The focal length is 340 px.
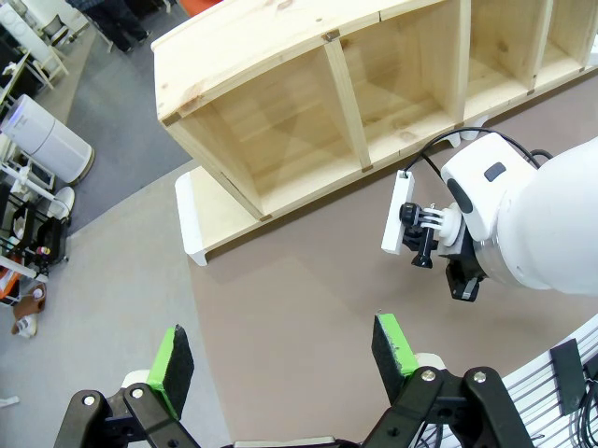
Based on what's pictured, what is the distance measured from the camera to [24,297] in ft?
6.92

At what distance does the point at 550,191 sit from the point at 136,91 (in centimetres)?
327.8

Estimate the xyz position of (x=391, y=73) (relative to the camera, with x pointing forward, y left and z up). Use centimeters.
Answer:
(60.3, -18.4, 30.7)

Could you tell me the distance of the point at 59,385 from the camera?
1707mm

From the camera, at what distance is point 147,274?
69.88 inches

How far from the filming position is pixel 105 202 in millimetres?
2191

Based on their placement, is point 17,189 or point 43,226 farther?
point 43,226

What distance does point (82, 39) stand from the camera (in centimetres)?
450.0

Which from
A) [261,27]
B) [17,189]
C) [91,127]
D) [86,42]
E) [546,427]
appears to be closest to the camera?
[261,27]

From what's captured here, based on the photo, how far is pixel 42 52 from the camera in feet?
12.99

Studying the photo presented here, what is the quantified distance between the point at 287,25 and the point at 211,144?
191 mm

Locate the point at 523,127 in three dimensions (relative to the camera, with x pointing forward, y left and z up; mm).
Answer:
(550, -449, 203)

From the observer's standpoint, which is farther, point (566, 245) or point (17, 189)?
point (17, 189)

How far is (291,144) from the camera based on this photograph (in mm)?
615

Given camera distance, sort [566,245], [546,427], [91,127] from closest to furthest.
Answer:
1. [566,245]
2. [546,427]
3. [91,127]

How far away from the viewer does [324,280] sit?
568 millimetres

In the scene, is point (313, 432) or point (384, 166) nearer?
point (313, 432)

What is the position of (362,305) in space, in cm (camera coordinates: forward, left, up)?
(53.2, -10.3, -12.4)

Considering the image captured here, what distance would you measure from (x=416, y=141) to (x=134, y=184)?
6.859 feet

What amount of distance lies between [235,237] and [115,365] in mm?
1529

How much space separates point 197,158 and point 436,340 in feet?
1.42

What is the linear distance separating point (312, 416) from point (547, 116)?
72.8 centimetres

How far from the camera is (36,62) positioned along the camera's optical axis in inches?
157.65
